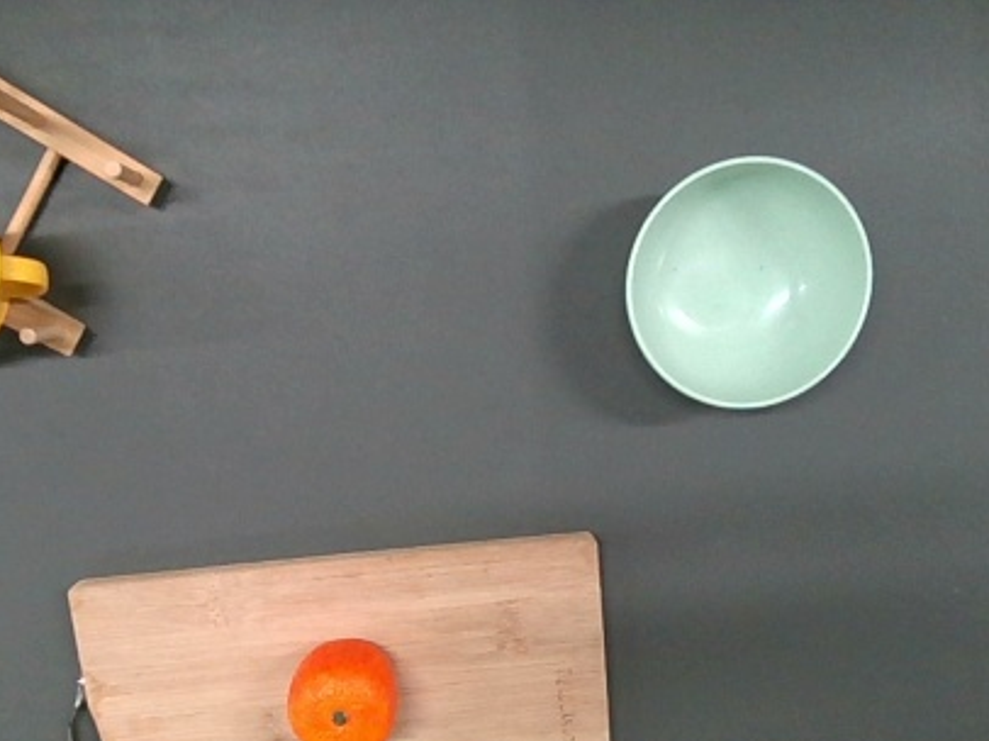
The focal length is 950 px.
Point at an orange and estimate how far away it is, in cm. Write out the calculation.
Position in the image: (342, 703)
Edges: (288, 699), (398, 699)
Size in the image = 398 − 288 = 110 px
Actual size ≈ 6.4 cm
Depth = focal length × actual size ÷ size in the image = 950 × 6.4 ÷ 110 = 55.3 cm
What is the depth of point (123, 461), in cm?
58.6
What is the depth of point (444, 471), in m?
0.587
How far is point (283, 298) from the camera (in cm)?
56.6
